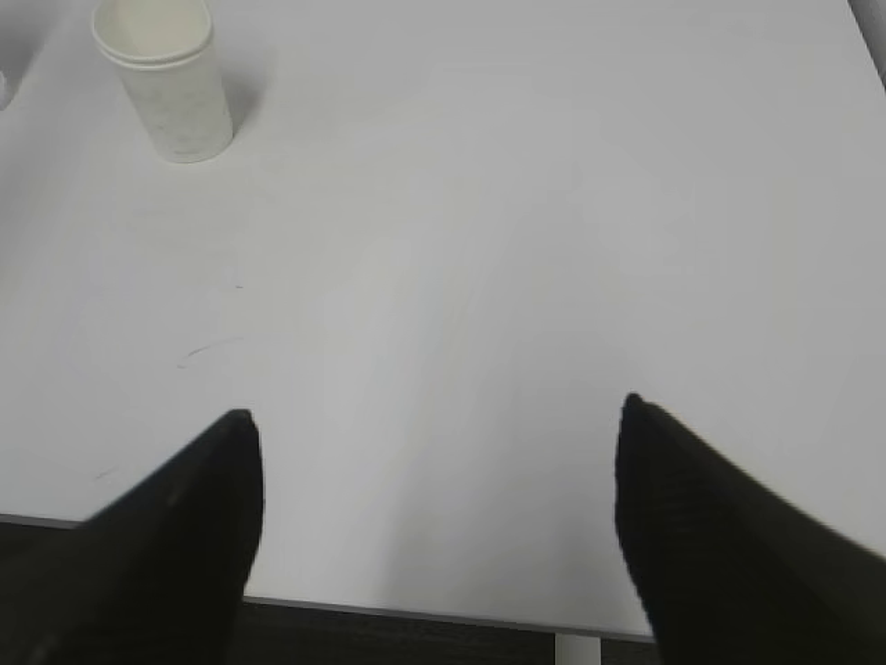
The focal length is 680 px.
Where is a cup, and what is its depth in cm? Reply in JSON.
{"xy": [166, 76], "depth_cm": 38.4}
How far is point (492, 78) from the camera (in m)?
0.510
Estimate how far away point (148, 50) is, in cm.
43.4
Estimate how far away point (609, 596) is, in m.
0.309
